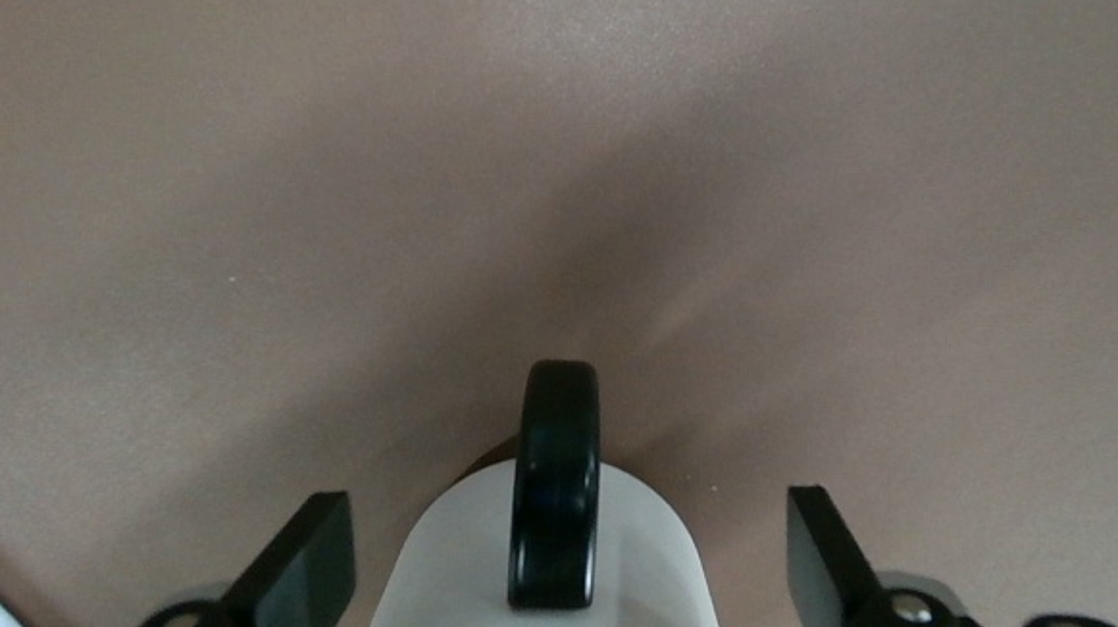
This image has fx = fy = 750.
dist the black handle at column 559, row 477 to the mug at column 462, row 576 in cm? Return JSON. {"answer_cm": 3.6}
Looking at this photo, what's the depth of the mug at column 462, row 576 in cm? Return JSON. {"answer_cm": 15.8}
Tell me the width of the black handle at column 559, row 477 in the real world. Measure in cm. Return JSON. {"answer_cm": 1.7}
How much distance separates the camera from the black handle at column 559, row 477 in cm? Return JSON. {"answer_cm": 14.5}
